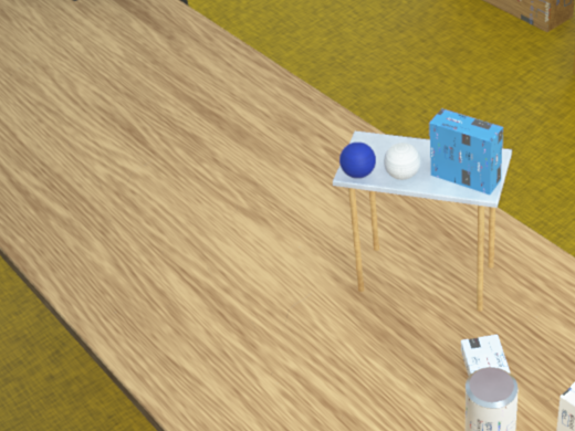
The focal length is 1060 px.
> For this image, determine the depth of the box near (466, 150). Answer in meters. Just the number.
1.170
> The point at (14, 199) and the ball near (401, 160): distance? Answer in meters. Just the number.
0.660
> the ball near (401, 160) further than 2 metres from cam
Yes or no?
no
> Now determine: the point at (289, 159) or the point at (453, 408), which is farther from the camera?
point at (289, 159)
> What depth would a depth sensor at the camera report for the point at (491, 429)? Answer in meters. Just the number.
1.082
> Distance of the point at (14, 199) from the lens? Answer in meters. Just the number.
1.585
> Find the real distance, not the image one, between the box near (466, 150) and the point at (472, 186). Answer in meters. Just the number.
0.050
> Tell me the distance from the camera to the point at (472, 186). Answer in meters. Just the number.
1.199
